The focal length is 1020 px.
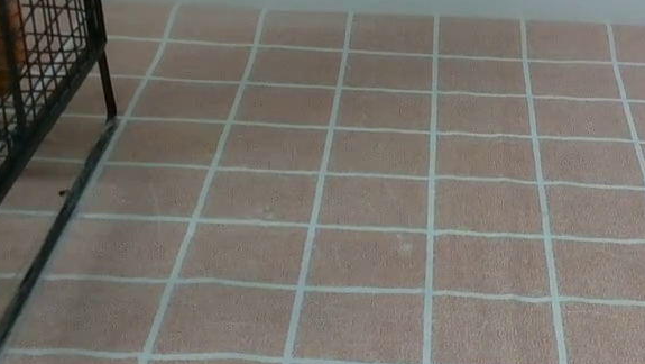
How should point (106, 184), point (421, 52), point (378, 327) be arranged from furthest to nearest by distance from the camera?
point (421, 52) → point (106, 184) → point (378, 327)

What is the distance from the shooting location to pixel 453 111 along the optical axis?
0.497m

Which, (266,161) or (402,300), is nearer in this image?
(402,300)

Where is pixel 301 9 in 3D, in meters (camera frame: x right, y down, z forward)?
(-0.012, -0.098, 0.587)

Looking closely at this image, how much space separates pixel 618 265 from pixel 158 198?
7.58 inches

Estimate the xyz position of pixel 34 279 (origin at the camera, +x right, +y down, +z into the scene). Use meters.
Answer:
(-0.107, 0.036, 0.392)

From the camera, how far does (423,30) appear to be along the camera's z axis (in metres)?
0.565

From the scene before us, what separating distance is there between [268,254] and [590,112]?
0.623 ft

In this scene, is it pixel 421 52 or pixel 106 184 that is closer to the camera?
pixel 106 184

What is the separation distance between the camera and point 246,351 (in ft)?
1.185

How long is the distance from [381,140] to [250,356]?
0.495ft

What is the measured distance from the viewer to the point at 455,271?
0.397 meters

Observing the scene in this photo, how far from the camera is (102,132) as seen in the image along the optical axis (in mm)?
477

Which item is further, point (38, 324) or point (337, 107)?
point (337, 107)

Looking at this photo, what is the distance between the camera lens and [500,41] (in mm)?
560

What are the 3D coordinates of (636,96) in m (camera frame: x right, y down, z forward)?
(0.161, -0.044, 0.513)

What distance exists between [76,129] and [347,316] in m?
0.175

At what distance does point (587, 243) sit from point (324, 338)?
12.2 centimetres

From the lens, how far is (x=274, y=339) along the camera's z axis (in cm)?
36.6

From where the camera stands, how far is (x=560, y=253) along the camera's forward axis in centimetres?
40.7

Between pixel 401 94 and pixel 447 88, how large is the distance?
25 millimetres

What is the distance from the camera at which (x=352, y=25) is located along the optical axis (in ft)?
1.875

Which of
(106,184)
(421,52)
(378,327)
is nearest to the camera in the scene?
(378,327)
